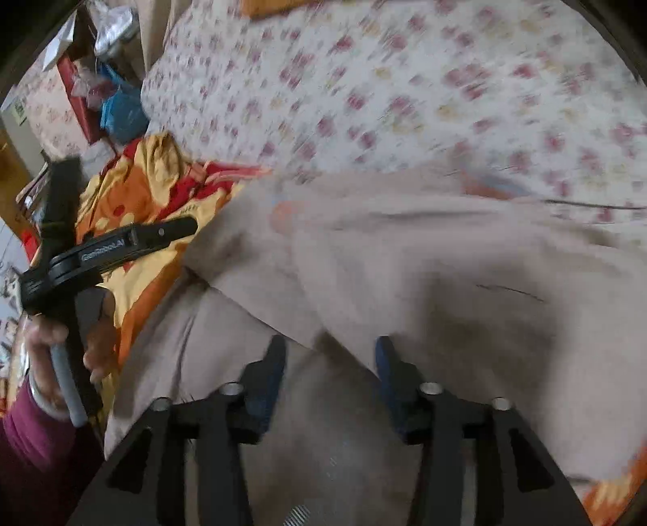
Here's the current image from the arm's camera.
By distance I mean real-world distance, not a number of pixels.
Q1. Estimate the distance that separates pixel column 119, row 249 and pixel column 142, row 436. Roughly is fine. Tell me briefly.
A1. Roughly 5 in.

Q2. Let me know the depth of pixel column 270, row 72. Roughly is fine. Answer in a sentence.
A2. It's 12 in away.

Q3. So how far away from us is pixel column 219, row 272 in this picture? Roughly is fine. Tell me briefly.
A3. Depth: 8 in.

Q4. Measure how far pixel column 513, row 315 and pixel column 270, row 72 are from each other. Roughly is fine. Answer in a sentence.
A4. I'd say 18 in.

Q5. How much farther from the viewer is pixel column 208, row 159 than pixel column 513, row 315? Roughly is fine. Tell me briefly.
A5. Estimated 12 in.

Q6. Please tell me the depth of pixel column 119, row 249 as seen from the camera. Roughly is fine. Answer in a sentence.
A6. That's 5 in.

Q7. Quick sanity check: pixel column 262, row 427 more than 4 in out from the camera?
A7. No

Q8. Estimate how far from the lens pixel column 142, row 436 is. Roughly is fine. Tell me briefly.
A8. Close to 2 in.

